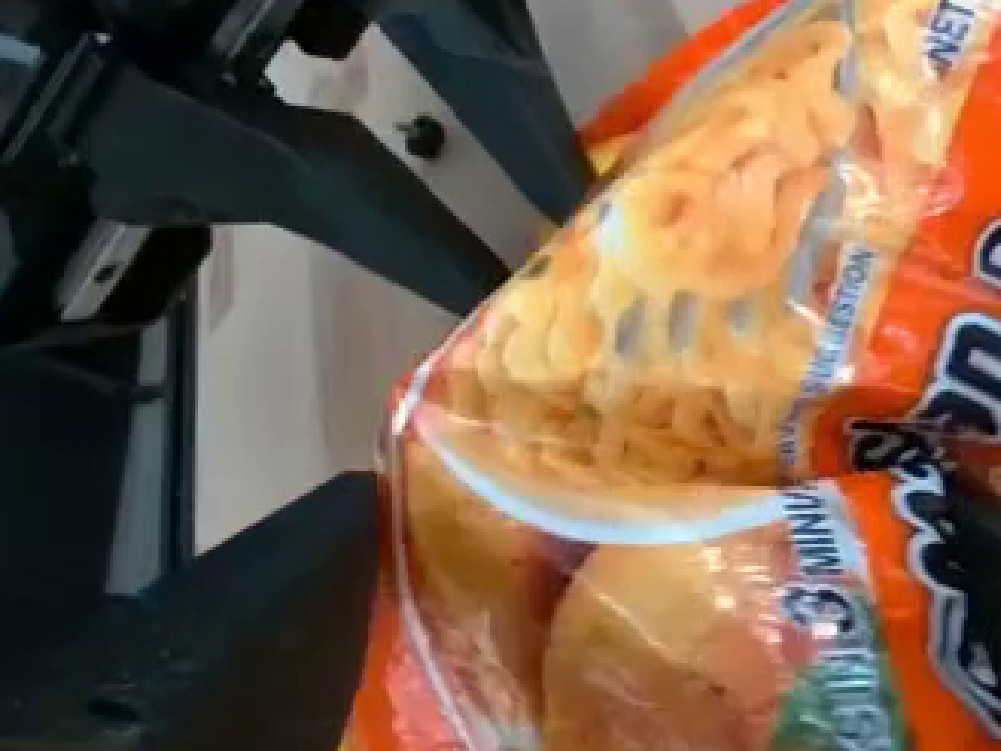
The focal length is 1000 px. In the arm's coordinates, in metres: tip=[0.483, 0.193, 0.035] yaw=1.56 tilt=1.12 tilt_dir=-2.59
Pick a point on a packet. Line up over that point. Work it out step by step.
Packet: pixel (680, 716)
Where the gripper would land: (668, 530)
Error right in the image ≈ 0.004 m
Error up in the image ≈ -0.021 m
Image right, in the arm's axes = (cos(yaw), sin(yaw)) = (cos(1.56), sin(1.56)) = (0.011, 1.000)
Image up, in the arm's axes = (-sin(yaw), cos(yaw)) = (-1.000, 0.011)
Move = error right × image right + error up × image up = 0.004 × (0.011, 1.000) + (-0.021) × (-1.000, 0.011) = (0.021, 0.004) m
New position = tip + move = (0.483, 0.193) + (0.021, 0.004) = (0.504, 0.197) m
Length of the move = √(0.021² + 0.004²) = 0.021 m
Lined up to begin with (within 0.02 m)? 0.021 ≥ 0.02, so no
